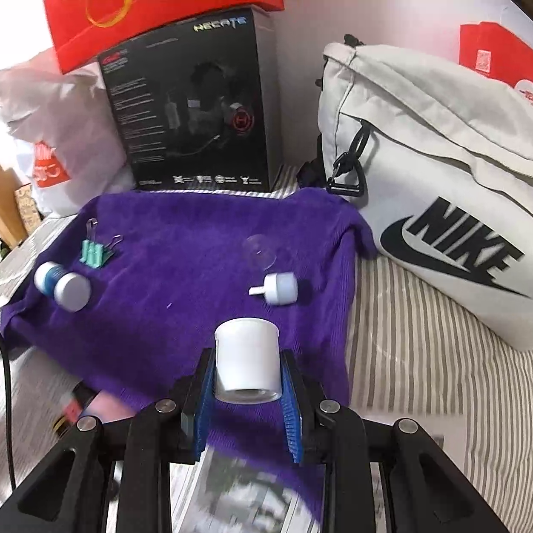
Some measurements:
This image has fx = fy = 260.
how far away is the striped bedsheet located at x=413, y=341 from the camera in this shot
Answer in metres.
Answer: roughly 0.175 m
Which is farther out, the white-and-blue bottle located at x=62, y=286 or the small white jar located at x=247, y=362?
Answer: the white-and-blue bottle
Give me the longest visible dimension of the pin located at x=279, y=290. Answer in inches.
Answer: roughly 1.5 in
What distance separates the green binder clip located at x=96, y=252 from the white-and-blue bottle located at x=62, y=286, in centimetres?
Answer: roughly 6.6 cm
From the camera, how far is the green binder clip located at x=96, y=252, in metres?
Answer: roughly 0.255 m
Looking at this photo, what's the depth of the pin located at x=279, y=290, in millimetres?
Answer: roughly 188 mm
